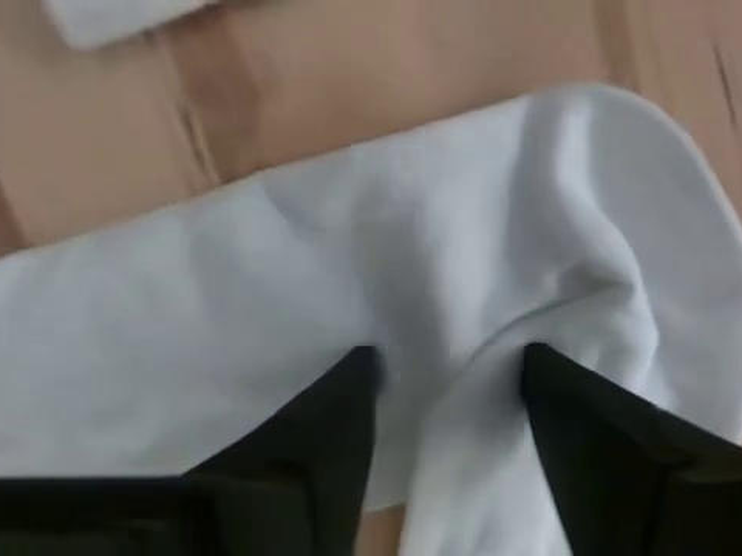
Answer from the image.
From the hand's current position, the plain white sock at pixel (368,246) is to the left.
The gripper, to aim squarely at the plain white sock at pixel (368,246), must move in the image up.
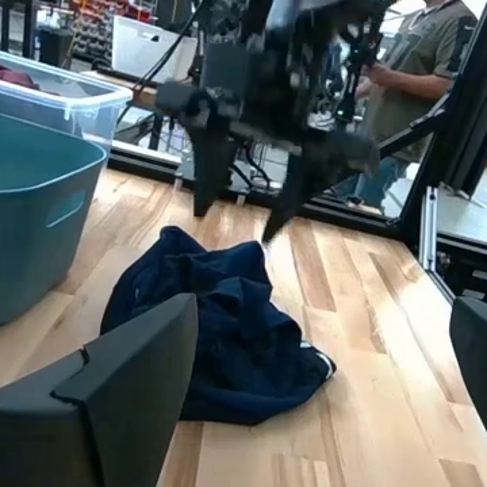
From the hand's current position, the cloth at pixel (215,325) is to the left.
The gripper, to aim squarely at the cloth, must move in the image down.
